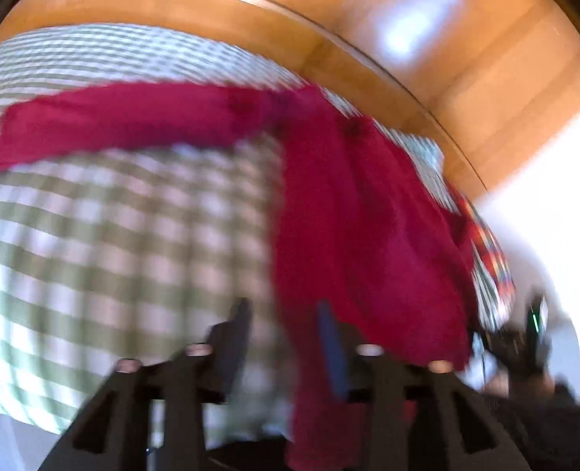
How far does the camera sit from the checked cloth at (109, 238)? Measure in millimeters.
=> 118
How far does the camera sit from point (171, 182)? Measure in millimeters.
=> 165
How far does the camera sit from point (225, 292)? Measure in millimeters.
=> 146
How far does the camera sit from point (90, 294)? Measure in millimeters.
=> 95
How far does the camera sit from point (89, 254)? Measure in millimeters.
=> 106
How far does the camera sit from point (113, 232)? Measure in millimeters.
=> 122
